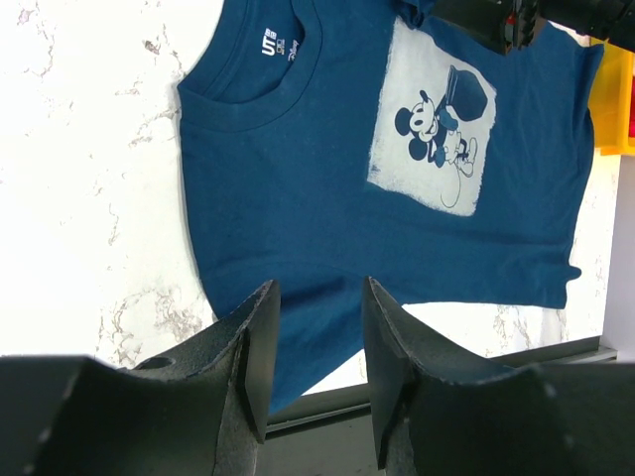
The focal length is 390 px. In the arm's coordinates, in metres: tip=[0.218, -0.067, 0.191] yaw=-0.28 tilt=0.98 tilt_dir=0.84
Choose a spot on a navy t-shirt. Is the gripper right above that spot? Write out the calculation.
Navy t-shirt: at (358, 144)
Going straight down, the gripper lands at: (195, 257)
Error right in the picture ≈ 0.157 m
Error up in the picture ≈ 0.105 m
Picture right, in the arm's axes = (cos(yaw), sin(yaw)) = (cos(-0.28), sin(-0.28)) = (0.961, -0.276)
Picture up, in the arm's axes = (-sin(yaw), cos(yaw)) = (0.276, 0.961)
Move = error right × picture right + error up × picture up = 0.157 × (0.961, -0.276) + 0.105 × (0.276, 0.961) = (0.180, 0.058) m
Target = tip + move = (0.218, -0.067) + (0.180, 0.058) = (0.398, -0.009) m
Distance to move = √(0.180² + 0.058²) = 0.189 m
Lined up (within 0.02 m)? 0.189 ≥ 0.02, so no
